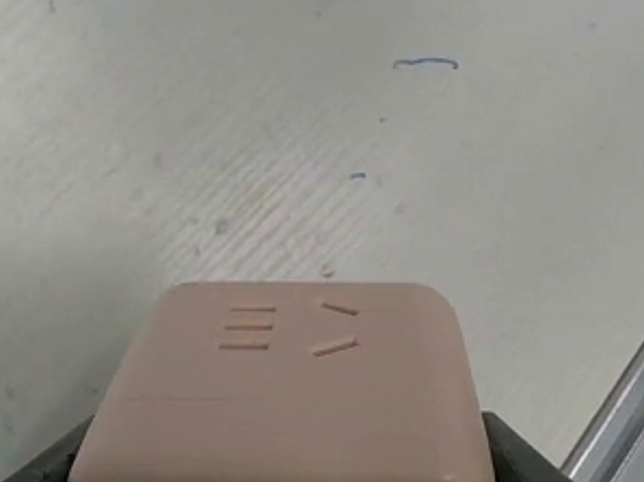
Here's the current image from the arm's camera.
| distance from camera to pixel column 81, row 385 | 22.0 cm |
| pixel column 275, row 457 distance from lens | 10.3 cm |
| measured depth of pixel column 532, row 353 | 28.6 cm |
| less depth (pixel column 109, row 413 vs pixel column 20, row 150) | pixel column 109, row 413 |
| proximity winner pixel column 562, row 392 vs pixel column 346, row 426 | pixel column 346, row 426 |
